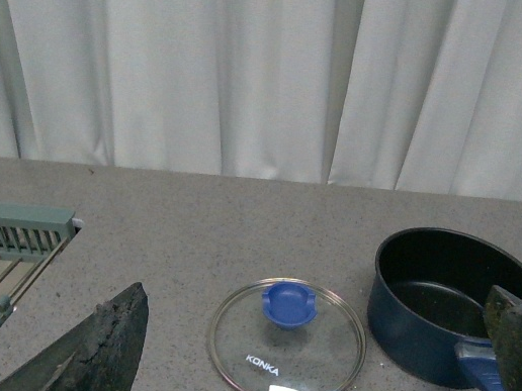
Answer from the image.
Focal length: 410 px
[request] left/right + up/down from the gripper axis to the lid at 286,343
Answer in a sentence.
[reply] The alignment correction needed for the lid at 286,343 in the gripper frame is 0.3 centimetres right and 26.1 centimetres down.
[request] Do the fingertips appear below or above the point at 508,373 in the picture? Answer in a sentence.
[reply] In the picture, the fingertips are above the point at 508,373.
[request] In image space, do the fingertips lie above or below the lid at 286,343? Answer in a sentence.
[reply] In the picture, the fingertips are above the lid at 286,343.
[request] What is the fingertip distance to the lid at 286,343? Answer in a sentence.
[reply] Measured from the fingertips, the lid at 286,343 is 35.0 centimetres away.
